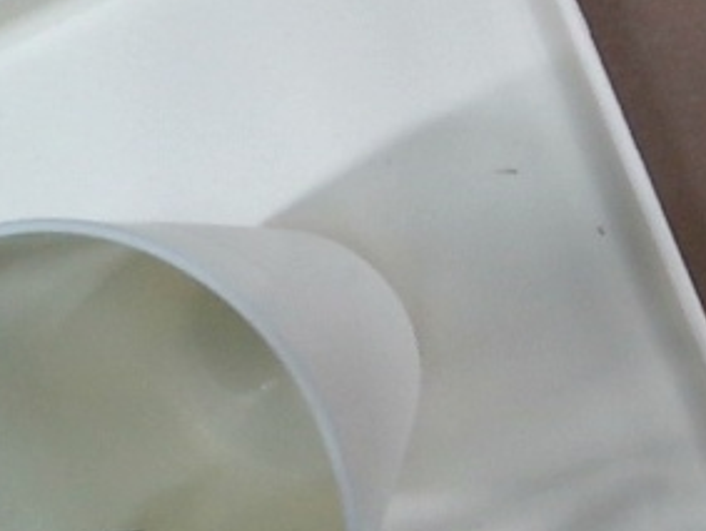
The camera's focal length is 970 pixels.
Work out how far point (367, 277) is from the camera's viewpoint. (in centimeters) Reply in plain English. I'd estimate 19 centimeters.
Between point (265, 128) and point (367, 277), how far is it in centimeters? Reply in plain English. The distance is about 4 centimeters.
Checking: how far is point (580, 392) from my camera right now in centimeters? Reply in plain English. Around 19 centimeters.
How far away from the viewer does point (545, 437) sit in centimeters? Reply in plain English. It's about 20 centimeters away.
